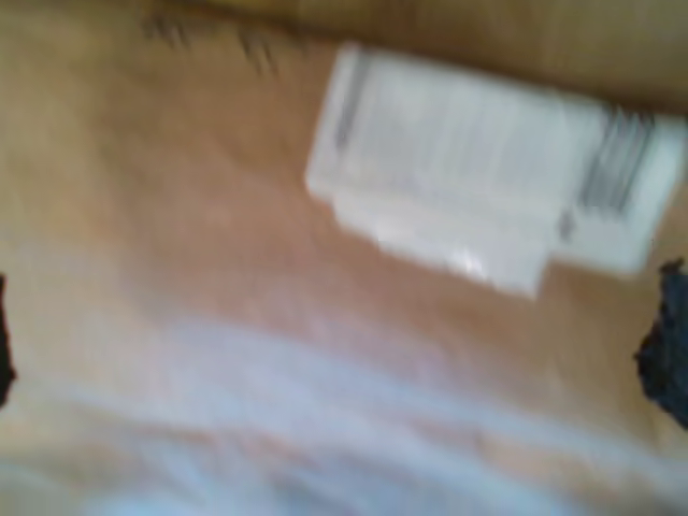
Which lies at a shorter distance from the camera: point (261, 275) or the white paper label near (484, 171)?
the white paper label near (484, 171)
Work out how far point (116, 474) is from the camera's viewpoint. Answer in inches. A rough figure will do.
about 11 inches
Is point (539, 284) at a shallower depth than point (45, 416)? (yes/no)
yes
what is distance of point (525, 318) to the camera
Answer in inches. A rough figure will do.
about 6 inches
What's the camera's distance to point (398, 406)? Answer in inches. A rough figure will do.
about 7 inches
